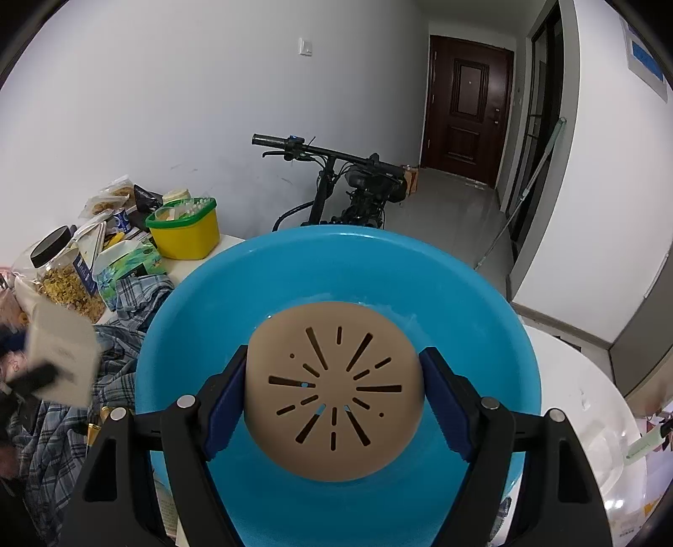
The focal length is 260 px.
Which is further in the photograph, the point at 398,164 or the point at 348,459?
the point at 398,164

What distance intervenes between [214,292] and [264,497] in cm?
20.7

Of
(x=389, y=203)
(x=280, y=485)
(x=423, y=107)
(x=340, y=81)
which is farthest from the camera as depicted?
(x=423, y=107)

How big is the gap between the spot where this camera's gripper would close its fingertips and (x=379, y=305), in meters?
0.210

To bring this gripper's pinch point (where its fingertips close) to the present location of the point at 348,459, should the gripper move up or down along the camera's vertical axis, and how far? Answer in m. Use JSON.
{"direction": "down", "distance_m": 0.030}

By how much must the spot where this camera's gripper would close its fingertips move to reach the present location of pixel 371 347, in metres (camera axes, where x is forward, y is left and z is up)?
(-0.023, -0.014, 0.009)

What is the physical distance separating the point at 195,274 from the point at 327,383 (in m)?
0.214

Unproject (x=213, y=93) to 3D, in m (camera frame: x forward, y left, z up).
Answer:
(0.607, 0.396, 0.613)

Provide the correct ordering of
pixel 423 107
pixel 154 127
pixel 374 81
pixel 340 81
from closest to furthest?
pixel 154 127
pixel 340 81
pixel 374 81
pixel 423 107

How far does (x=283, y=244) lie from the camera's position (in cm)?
31.1

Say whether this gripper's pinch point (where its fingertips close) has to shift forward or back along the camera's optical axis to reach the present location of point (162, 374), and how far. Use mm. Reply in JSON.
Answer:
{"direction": "forward", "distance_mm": 35}

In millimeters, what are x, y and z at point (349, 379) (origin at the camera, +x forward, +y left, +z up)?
(99, -6, -39)

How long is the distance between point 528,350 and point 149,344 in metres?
0.325

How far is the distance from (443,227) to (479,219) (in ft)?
1.962

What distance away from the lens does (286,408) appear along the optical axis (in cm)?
8.9

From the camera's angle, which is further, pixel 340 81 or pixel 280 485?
pixel 340 81

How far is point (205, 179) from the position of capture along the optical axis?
29.43 inches

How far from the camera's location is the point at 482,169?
3065 mm

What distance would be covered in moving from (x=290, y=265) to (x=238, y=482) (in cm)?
24.9

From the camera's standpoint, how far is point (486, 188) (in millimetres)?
3143

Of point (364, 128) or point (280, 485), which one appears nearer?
point (280, 485)

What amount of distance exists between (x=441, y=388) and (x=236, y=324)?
0.819 feet

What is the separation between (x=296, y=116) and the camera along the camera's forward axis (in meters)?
1.009

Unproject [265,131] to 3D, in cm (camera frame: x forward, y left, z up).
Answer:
(89.4, 28.2, 60.4)

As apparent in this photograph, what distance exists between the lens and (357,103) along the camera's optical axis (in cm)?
141.8

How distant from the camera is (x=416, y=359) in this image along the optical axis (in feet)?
0.347

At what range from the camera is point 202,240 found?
416 millimetres
